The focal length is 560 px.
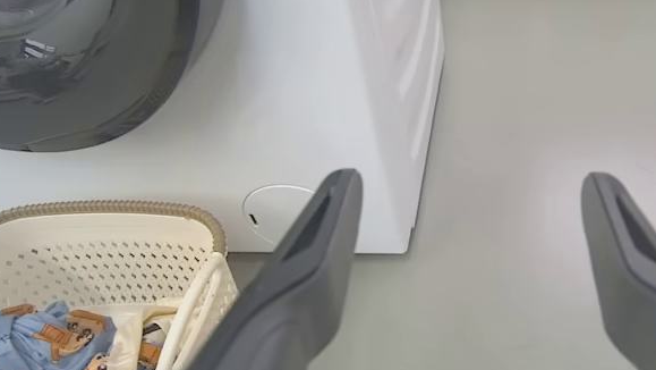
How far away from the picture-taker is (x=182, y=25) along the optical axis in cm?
39.6

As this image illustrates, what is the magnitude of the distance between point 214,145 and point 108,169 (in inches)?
4.88

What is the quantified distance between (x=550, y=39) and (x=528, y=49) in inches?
1.81

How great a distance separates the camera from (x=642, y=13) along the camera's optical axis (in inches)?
33.58

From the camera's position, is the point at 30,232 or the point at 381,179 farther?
the point at 30,232

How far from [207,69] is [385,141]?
162 millimetres

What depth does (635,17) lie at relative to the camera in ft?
2.784

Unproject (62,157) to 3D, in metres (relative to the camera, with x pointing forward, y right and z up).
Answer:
(0.604, -0.248, 0.030)

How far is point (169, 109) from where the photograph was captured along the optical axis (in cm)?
52.3

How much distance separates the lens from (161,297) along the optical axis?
0.664m

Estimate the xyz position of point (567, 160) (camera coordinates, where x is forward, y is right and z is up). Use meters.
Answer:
(0.662, 0.293, 0.025)

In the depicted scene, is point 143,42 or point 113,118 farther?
point 113,118

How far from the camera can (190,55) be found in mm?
414

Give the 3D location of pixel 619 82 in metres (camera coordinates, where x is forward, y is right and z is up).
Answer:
(0.742, 0.416, 0.142)

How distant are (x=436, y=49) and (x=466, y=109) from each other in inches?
4.00

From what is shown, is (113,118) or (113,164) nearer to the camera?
(113,118)

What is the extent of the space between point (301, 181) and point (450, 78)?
386mm

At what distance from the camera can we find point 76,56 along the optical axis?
1.532ft

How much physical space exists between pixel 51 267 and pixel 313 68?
1.220 ft

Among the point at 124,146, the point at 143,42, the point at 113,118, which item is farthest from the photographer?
the point at 124,146

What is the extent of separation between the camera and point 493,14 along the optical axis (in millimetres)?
952

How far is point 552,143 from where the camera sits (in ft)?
2.259

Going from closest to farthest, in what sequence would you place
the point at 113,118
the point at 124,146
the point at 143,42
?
the point at 143,42
the point at 113,118
the point at 124,146
